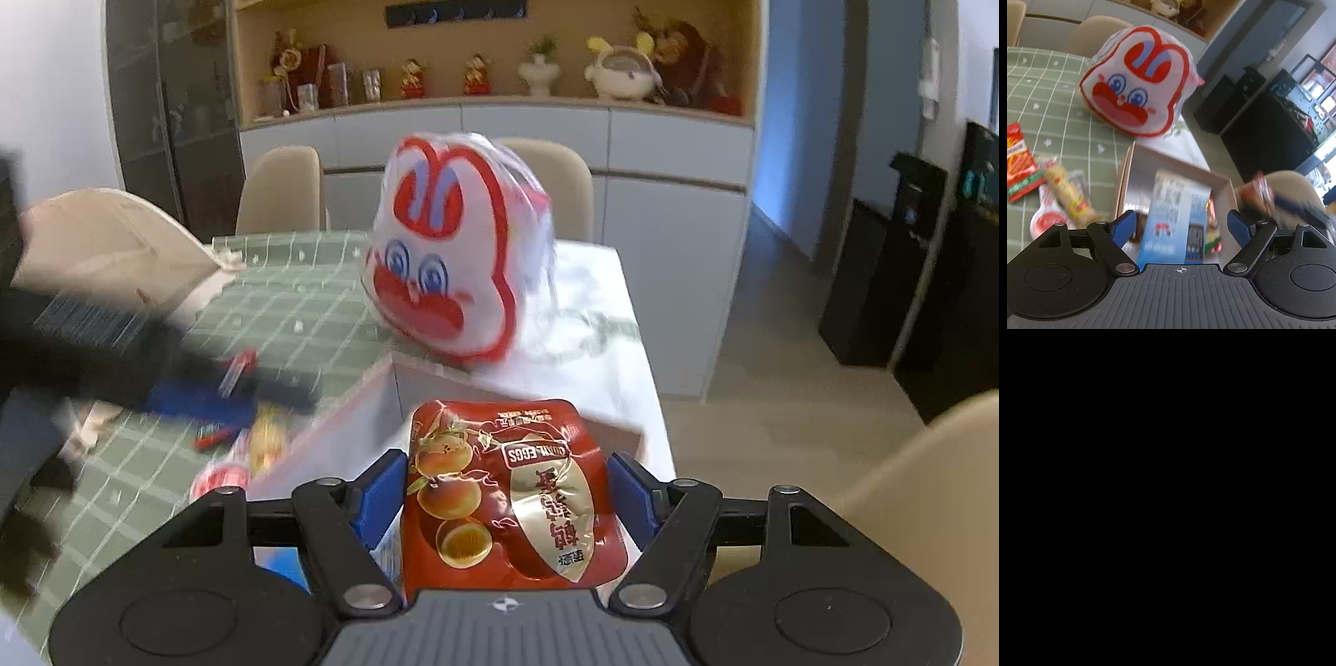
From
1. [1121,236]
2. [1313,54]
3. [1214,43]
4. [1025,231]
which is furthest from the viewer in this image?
[1214,43]

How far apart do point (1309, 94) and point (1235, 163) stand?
1.256 m

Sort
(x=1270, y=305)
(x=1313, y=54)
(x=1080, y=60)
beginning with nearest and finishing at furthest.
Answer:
(x=1270, y=305) < (x=1080, y=60) < (x=1313, y=54)

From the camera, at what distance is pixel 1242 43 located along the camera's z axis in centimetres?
236.9

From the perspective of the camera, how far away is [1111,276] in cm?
5.9

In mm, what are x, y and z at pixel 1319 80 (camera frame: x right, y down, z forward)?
(2171, -1275, 1939)

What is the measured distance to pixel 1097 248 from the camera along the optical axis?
0.070m

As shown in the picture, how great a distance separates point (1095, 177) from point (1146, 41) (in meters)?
0.241

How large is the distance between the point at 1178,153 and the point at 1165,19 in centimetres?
105.7

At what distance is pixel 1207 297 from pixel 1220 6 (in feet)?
5.228

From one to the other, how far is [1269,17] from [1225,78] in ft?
4.842

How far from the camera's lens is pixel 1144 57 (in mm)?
285

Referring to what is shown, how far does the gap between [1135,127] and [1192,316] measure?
0.345 m

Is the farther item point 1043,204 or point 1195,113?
point 1195,113

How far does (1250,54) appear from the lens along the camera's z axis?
7.504 feet

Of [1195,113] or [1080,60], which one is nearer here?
[1080,60]

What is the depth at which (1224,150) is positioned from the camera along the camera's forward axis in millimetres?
2305

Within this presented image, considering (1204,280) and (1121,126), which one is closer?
(1204,280)

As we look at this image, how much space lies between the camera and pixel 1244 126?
2.147 metres

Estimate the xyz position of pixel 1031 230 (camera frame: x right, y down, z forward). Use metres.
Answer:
(-0.169, 0.077, 0.171)

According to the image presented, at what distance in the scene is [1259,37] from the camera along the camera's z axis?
6.959 ft

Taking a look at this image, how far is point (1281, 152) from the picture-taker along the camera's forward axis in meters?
1.704

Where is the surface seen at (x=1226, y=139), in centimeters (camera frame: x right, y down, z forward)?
(70.5, -33.4, 238.6)
